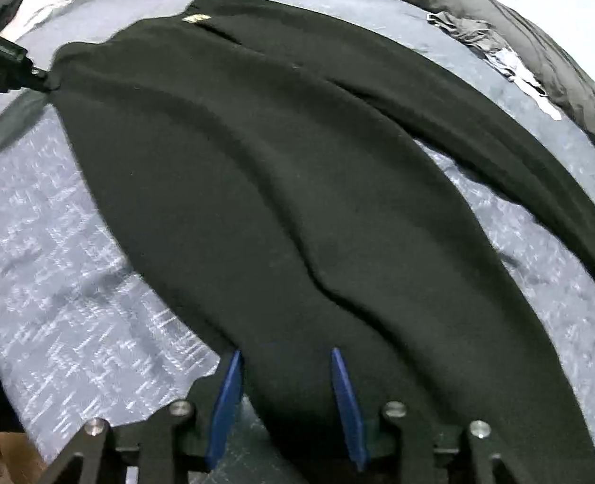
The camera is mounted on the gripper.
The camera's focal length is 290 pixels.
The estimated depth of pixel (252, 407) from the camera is 10.9 centimeters.
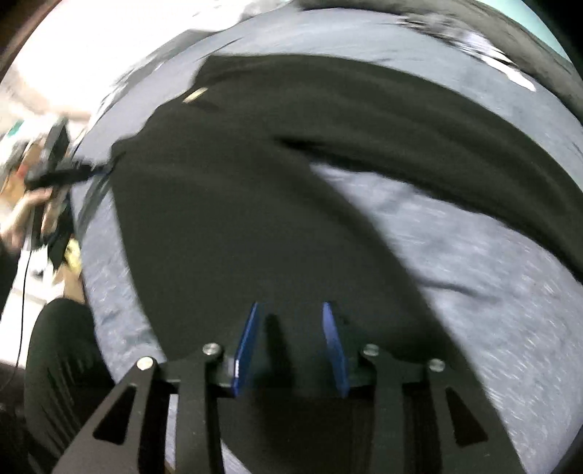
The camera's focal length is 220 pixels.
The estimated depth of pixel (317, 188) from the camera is 18.4 centimeters.
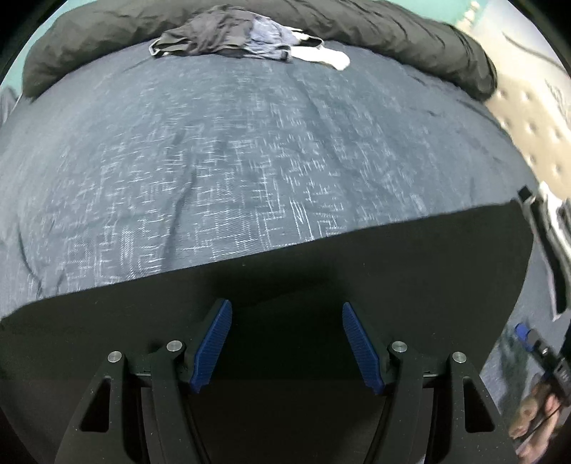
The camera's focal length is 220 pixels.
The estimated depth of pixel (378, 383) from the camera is 6.2 centimeters.
